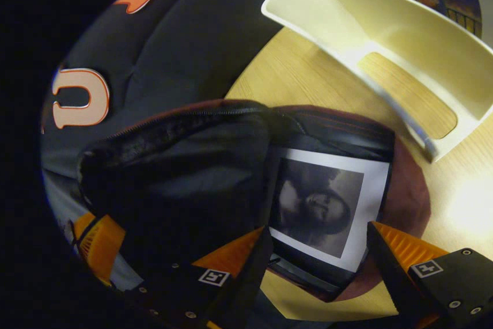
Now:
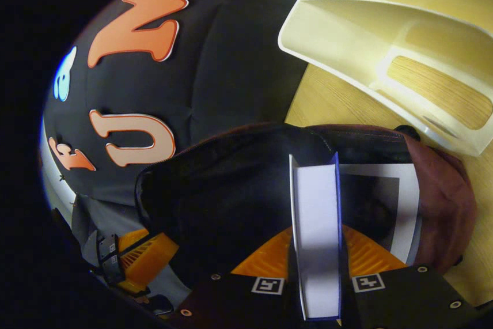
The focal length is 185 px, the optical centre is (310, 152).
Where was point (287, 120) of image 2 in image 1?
[232, 92]
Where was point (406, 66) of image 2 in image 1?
[380, 64]
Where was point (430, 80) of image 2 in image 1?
[401, 84]
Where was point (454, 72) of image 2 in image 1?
[429, 82]
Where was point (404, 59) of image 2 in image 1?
[380, 56]
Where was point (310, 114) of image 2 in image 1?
[258, 89]
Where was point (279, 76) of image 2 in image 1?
[237, 46]
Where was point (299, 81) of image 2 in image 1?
[255, 54]
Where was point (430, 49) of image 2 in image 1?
[412, 55]
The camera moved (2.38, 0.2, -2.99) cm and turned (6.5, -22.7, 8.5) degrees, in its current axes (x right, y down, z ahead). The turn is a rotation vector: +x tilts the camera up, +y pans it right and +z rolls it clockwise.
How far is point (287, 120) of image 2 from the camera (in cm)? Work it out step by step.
Match in image 1: (232, 92)
Lens distortion: too large to triangulate
Depth ≈ 60.5 cm
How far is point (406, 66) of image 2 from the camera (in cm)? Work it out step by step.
Match in image 1: (380, 64)
Lens distortion: too large to triangulate
Depth ≈ 23.2 cm
